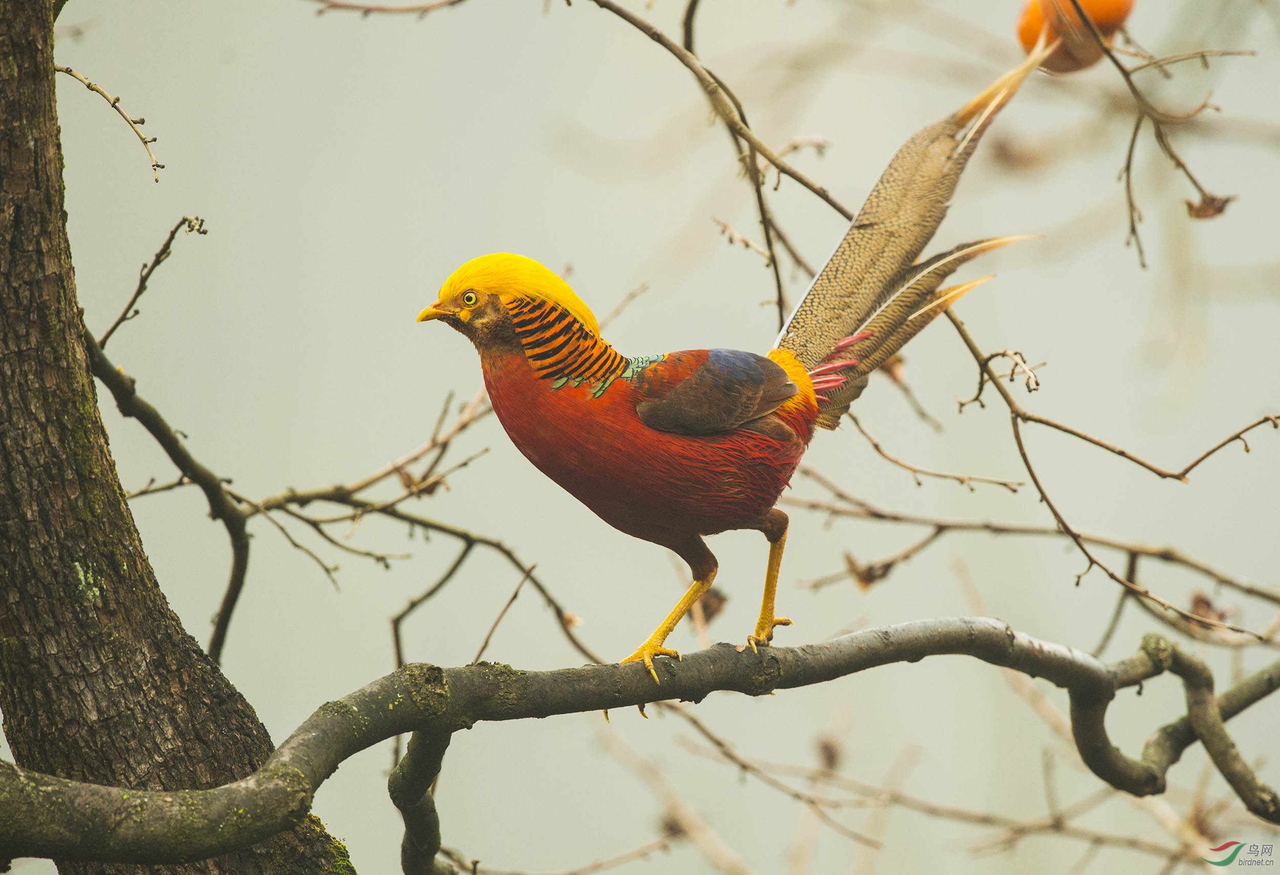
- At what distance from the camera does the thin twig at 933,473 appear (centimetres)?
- about 108.4 centimetres
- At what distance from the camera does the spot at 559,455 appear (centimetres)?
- about 85.7 centimetres
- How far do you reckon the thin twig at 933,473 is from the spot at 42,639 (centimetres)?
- about 68.1 centimetres
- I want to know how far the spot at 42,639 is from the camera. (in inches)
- about 28.8 inches
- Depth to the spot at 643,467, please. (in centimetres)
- about 87.6 centimetres
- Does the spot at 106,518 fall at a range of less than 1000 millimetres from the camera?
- yes
